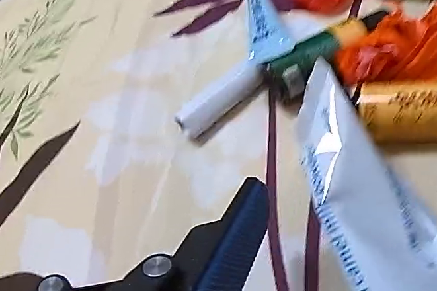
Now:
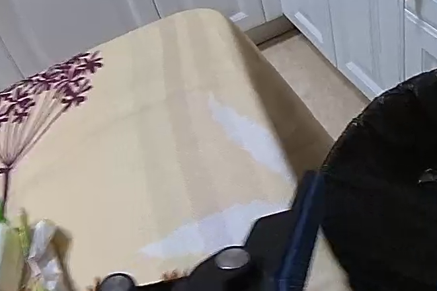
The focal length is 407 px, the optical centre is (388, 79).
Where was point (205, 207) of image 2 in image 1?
out of view
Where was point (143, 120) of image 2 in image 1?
out of view
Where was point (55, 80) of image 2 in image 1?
out of view
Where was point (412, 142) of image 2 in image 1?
out of view
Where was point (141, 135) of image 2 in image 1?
out of view
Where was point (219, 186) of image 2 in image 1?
out of view
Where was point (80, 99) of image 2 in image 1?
out of view
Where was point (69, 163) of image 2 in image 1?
out of view
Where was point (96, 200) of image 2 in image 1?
out of view
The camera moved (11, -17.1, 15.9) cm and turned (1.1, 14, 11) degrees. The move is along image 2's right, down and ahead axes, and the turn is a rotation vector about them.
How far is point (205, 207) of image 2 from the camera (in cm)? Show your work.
Same point in image 1: out of view, so can't triangulate
Depth by eye ≈ 15.7 cm
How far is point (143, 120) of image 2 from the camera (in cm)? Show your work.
Same point in image 1: out of view, so can't triangulate
Depth by eye ≈ 19.4 cm
